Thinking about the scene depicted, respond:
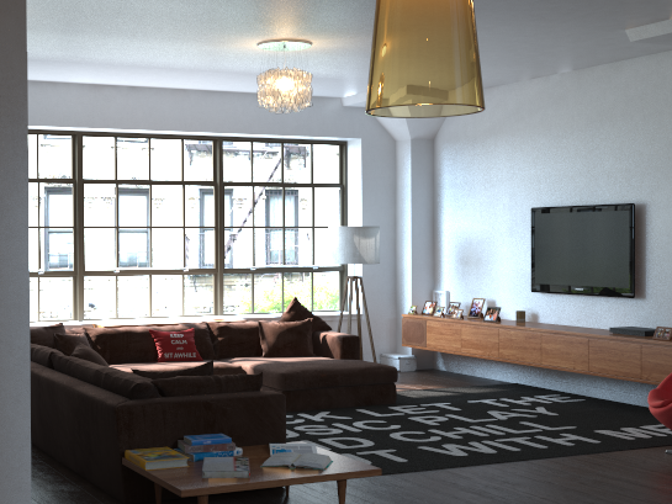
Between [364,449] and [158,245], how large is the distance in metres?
4.57

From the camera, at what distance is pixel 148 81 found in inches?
415

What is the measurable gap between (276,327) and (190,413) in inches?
170

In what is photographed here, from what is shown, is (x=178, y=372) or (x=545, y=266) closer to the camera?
(x=178, y=372)

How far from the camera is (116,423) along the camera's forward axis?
5801 millimetres

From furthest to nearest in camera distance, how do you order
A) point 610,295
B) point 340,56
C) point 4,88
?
point 610,295 → point 340,56 → point 4,88

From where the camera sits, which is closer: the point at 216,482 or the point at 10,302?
the point at 10,302

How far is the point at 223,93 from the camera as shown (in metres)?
11.3

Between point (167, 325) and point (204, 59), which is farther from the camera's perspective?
point (167, 325)

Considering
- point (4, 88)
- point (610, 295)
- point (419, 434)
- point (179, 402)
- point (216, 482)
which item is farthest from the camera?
point (610, 295)

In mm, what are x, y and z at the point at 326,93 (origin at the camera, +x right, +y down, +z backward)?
(-111, -1679, -11606)

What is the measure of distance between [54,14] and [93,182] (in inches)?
150

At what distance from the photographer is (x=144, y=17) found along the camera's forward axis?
24.7 ft

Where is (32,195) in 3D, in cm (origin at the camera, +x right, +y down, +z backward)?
(-302, -57, -1067)

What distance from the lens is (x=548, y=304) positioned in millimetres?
10707

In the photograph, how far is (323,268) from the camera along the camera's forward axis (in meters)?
12.3

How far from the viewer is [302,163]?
12.2 metres

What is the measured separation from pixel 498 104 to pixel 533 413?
3.55 metres

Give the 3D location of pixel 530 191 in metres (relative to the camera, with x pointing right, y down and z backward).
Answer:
(1.88, -0.59, -10.91)

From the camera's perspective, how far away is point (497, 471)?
22.6 feet

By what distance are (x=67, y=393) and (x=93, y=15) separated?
2.63 metres

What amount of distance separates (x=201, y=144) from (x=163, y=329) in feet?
8.12

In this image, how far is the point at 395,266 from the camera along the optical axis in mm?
12412
